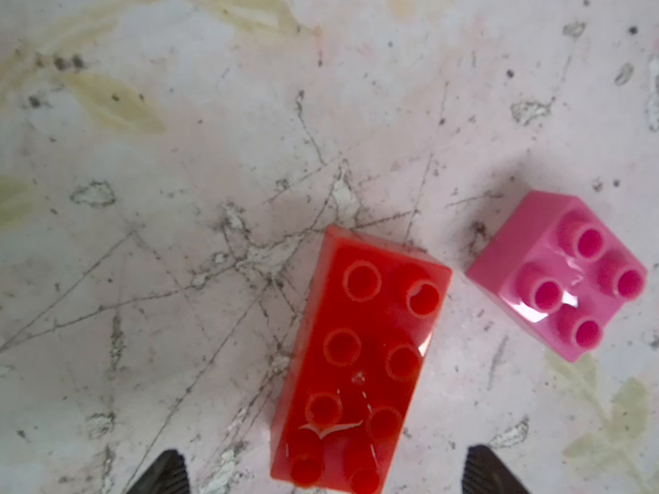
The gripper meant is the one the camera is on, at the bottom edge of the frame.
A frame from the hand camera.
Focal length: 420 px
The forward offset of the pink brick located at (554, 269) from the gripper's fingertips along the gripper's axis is 3.1 centimetres.
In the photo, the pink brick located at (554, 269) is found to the right of the gripper.
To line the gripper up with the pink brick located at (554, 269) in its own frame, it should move 6.0 centimetres to the right and 3.2 centimetres up.
